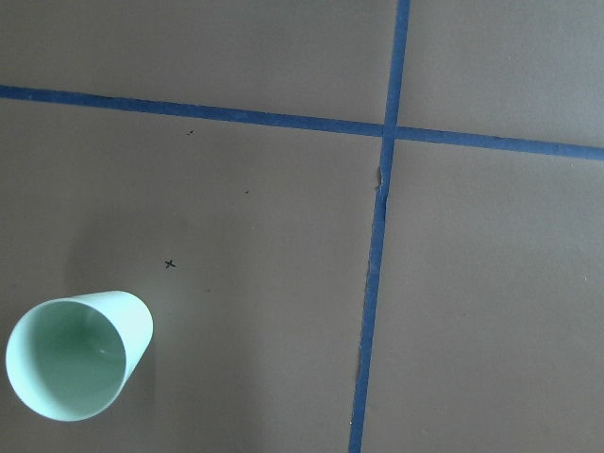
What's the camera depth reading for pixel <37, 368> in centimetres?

Pixel <37, 368> sits about 29.4 centimeters away.

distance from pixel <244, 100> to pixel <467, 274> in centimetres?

That's roughly 22.9 centimeters.

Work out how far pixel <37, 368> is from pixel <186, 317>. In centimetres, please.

I'd say 10.6 centimeters.

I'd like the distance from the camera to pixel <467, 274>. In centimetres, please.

About 35.8 centimeters.

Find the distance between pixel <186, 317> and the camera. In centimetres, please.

35.4 centimeters or so.

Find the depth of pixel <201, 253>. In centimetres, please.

Maybe 35.2 centimeters.

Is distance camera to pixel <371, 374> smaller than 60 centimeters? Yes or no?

Yes.

